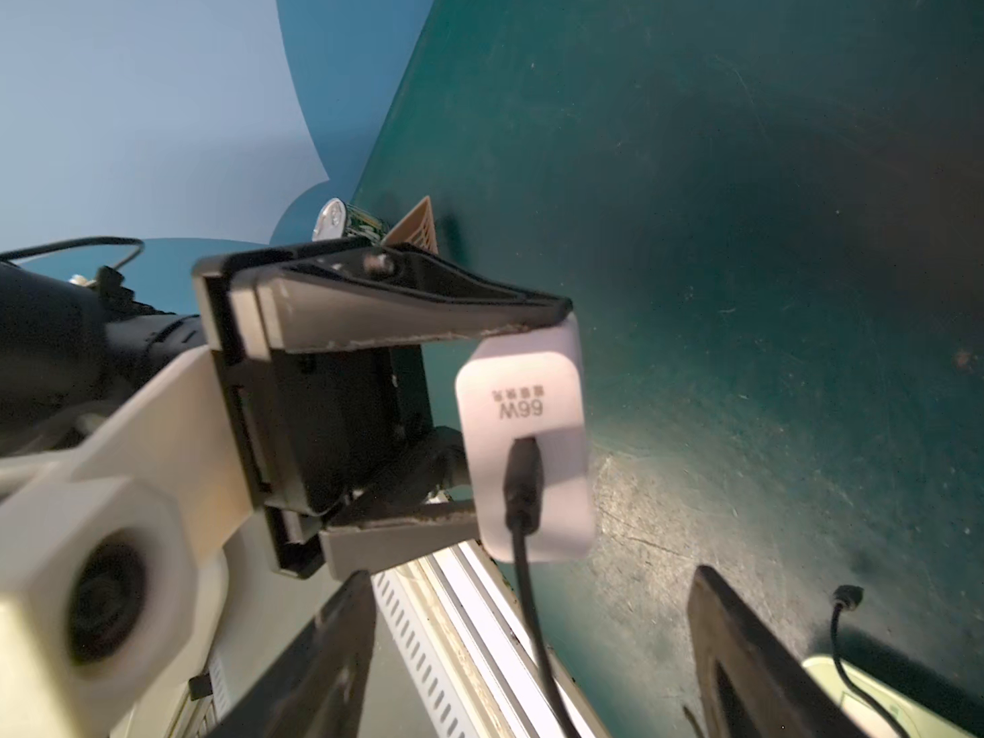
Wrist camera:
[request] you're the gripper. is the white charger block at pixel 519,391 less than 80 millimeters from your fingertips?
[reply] Yep
